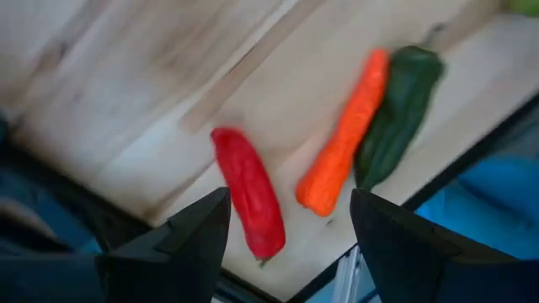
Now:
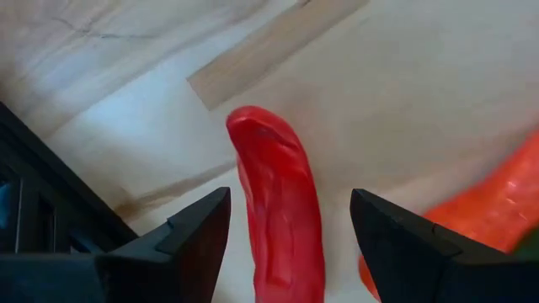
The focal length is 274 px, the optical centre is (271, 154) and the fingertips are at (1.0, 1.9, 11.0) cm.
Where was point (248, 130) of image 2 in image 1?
[223, 138]
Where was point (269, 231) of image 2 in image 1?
[244, 189]
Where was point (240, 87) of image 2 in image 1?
[207, 118]
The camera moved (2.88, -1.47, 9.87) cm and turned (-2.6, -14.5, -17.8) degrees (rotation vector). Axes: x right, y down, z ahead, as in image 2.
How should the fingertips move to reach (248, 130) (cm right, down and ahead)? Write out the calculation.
Same point in image 1: (223, 138)
Lens distortion: small
Without the rotation = (223, 138) rotated by (2.6, 14.5, 17.8) degrees = (301, 123)
Disparity in x = 301 - 248 = 53 px
Pixels from centre = 301 - 271 = 30 px
Depth = (focal length · move right - pixels from centre · move ahead) / disparity = (274 · 2.88 - 30 · 9.87) / 53 = (789.12 - 296.1) / 53 = 493.02 / 53 = 9.3 cm
Right of the camera = (x - centre x) · depth / focal length = (248 - 271) · 9.3 / 274 = -0.8 cm
Down from the camera = (y - centre y) · depth / focal length = (130 - 154) · 9.3 / 274 = -0.8 cm
Offset = (right, down, depth) - fingertips = (-0.8, -0.8, 9.3) - (1.0, 1.9, 11.0) = (-1.8, -2.7, -1.7) cm
Is that point where the fingertips would close? no
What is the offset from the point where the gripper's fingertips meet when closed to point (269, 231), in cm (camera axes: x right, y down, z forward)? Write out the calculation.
Same point in image 1: (244, 189)
Lens distortion: small
Without the rotation = (244, 189) rotated by (2.6, 14.5, 17.8) degrees = (305, 177)
Disparity in y = 177 - 231 = -54 px
Pixels from centre = 177 - 154 = 23 px
Depth = (focal length · move down - pixels from centre · move ahead) / disparity = (274 · (-1.47) - 23 · 9.87) / (-54) = (-402.78 - 227.01) / (-54) = -629.79 / (-54) = 11.7 cm
Right of the camera = (x - centre x) · depth / focal length = (269 - 271) · 11.7 / 274 = -0.1 cm
Down from the camera = (y - centre y) · depth / focal length = (231 - 154) · 11.7 / 274 = 3.3 cm
Offset = (right, down, depth) - fingertips = (-0.1, 3.3, 11.7) - (1.0, 1.9, 11.0) = (-1.1, 1.4, 0.7) cm
Is that point where the fingertips would close? maybe
